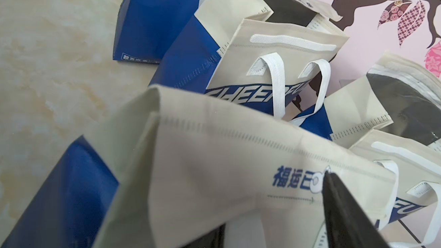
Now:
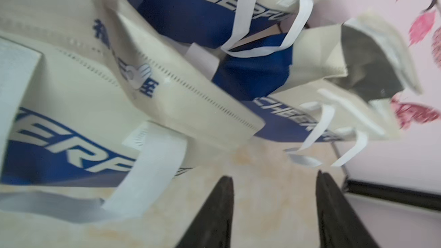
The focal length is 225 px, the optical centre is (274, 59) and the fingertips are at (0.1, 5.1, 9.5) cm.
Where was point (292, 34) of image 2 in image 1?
[320, 98]
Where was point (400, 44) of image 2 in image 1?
[429, 77]
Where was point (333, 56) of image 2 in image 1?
[371, 106]
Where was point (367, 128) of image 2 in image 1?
out of view
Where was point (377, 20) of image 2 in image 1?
[397, 59]
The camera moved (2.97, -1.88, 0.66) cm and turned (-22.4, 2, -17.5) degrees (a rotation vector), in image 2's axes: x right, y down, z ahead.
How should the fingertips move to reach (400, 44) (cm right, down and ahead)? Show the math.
In image 1: (429, 77)
Lens distortion: small
Corrected for the turn = (429, 77) rotated by (22.4, -2, 17.5) degrees = (420, 34)
Shift in x = 420 - 400 = 20 px
Pixels from centre = 420 - 274 = 146 px
Depth = (focal length * move right - pixels from centre * move ahead) / shift = (225 * 2.97 - 146 * 0.66) / 20 = (668.25 - 96.36) / 20 = 571.89 / 20 = 28.6 cm
Right of the camera ~ 16.0 cm
Down from the camera ~ -1.7 cm
From the fingertips = (right, down, depth) - fingertips = (16.0, -1.7, 28.6) - (0.1, 5.1, 9.5) = (15.9, -6.8, 19.1) cm
Between the fingers? no
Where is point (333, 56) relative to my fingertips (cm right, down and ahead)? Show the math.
In image 1: (371, 106)
Lens distortion: small, but non-square pixels can throw off triangulation
Depth by eye ~ 27.9 cm
Right of the camera = (x - centre x) * depth / focal length = (333 - 274) * 27.9 / 225 = 7.3 cm
Down from the camera = (y - centre y) * depth / focal length = (56 - 59) * 27.9 / 225 = -0.4 cm
From the fingertips = (right, down, depth) - fingertips = (7.3, -0.4, 27.9) - (0.1, 5.1, 9.5) = (7.2, -5.5, 18.4) cm
Between the fingers? no
